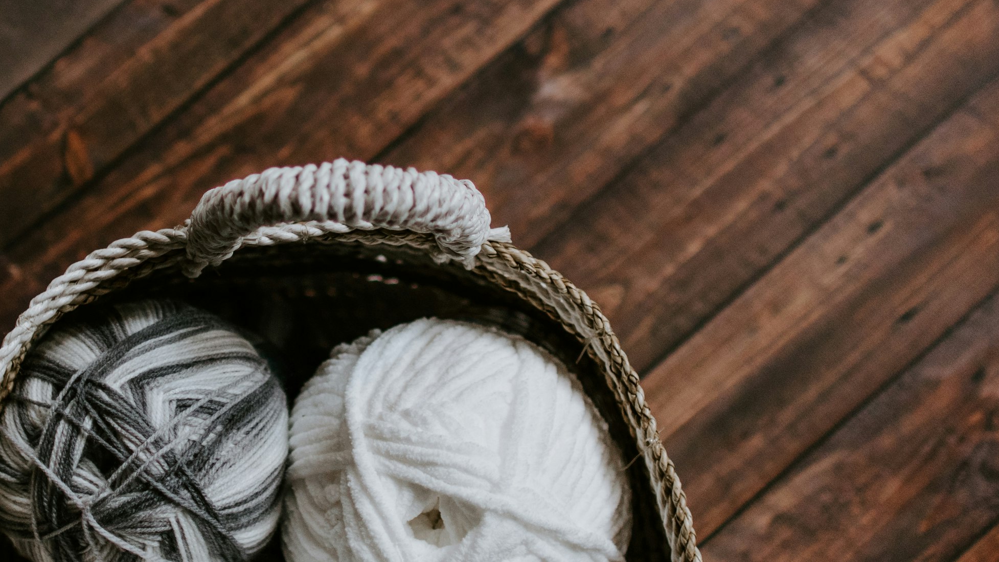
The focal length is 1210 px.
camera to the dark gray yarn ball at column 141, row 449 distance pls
419 millimetres
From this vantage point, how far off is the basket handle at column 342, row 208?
358 millimetres
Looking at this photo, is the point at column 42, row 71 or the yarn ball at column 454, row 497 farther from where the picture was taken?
the point at column 42, row 71
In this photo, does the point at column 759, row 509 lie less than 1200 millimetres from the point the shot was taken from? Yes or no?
yes
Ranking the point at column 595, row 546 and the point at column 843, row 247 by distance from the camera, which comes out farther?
the point at column 843, row 247
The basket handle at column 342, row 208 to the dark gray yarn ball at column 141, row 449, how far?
125 millimetres
